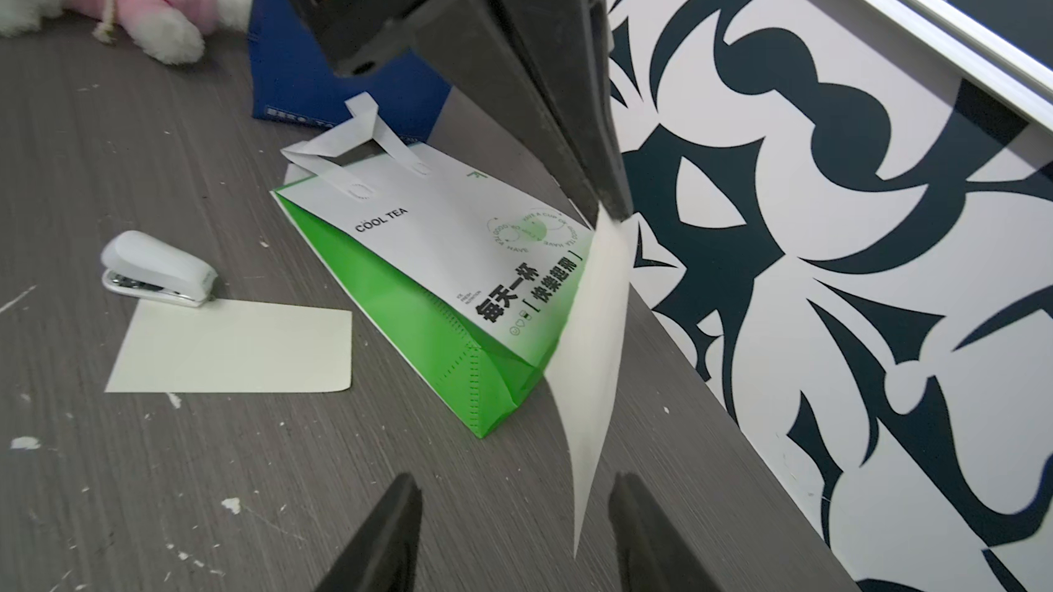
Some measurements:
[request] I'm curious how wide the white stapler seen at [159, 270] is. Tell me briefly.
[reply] Something like 0.040 m.
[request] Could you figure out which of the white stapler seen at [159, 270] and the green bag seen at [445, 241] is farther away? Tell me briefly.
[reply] The green bag sits farther back.
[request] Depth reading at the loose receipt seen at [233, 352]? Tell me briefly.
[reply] It's 0.295 m away.
